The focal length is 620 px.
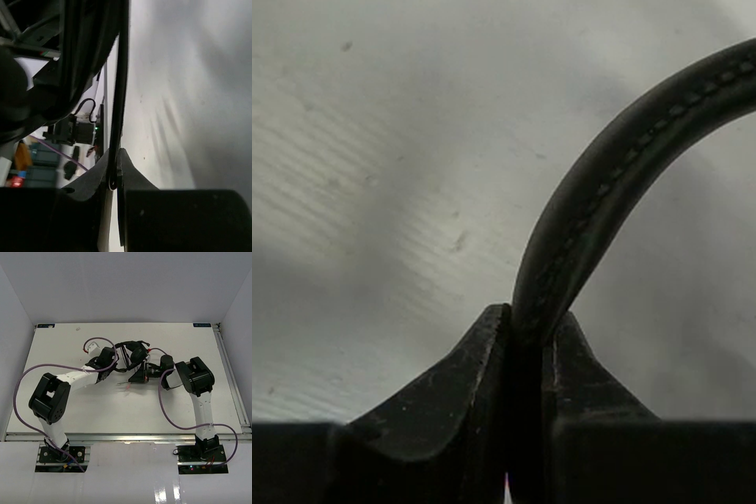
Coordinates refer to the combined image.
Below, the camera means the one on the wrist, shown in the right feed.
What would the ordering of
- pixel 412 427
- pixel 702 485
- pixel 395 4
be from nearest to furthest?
pixel 702 485 → pixel 412 427 → pixel 395 4

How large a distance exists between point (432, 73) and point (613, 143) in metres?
0.10

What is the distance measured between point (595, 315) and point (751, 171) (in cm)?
9.5

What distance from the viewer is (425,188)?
0.20 metres

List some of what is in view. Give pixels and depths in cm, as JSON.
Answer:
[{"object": "stitched headband", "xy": [692, 105], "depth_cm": 10.4}]

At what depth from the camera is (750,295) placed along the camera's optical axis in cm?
26.3

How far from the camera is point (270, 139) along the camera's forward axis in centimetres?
17.7

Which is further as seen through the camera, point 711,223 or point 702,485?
point 711,223

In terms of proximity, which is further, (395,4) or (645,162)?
(395,4)

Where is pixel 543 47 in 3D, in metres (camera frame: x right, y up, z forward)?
(0.014, 0.069, 0.208)

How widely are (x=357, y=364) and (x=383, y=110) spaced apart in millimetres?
78

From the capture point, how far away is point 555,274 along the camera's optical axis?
110mm

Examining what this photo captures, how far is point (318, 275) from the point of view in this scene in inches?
7.36

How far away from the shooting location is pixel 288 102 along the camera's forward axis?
17.8 centimetres

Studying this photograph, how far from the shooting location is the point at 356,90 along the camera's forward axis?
0.18m

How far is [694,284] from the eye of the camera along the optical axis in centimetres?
24.9

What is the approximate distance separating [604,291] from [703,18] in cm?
11.4

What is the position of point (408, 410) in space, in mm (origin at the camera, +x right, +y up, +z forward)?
(-13, -22, 86)
